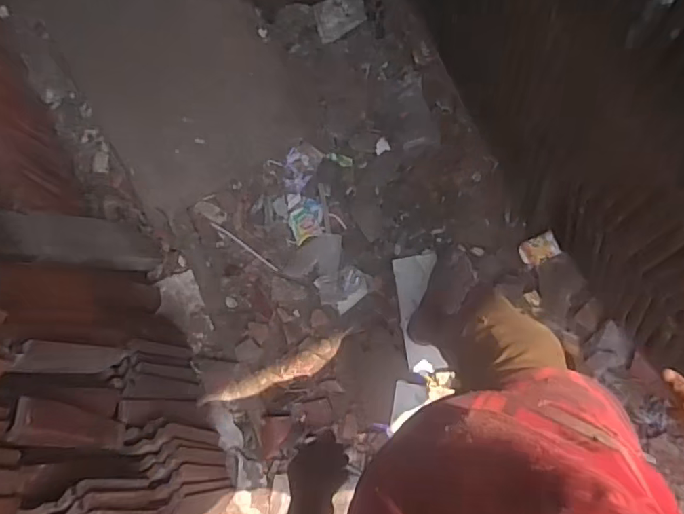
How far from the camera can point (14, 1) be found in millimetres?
1897

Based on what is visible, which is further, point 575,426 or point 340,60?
point 340,60

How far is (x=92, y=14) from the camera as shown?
1.990 m

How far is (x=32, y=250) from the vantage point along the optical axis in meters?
1.051

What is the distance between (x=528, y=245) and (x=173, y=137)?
105.8 centimetres

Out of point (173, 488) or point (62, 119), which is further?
point (62, 119)

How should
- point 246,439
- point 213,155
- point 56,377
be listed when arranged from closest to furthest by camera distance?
point 56,377 → point 246,439 → point 213,155

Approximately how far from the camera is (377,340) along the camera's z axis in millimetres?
1441

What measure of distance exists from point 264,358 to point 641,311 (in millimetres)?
928

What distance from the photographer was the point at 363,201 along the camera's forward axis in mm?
1493

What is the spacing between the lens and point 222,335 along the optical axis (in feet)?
4.948

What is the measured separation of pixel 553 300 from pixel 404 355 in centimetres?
39.7

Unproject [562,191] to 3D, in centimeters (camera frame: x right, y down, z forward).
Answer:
(45.6, -13.5, 112.6)

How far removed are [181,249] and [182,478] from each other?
2.024 feet

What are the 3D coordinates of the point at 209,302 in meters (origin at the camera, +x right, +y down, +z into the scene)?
(-0.373, 0.130, 1.530)

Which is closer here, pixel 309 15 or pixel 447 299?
pixel 447 299

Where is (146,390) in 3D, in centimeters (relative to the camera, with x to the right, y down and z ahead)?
(-48.2, 32.9, 133.0)

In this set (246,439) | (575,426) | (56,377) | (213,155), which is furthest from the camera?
(213,155)

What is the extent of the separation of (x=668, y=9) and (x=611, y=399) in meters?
0.440

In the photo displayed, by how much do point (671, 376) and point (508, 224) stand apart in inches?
30.19

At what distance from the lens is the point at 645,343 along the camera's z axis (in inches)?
48.83

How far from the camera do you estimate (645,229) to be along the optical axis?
919 millimetres

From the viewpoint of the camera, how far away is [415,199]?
1.466m
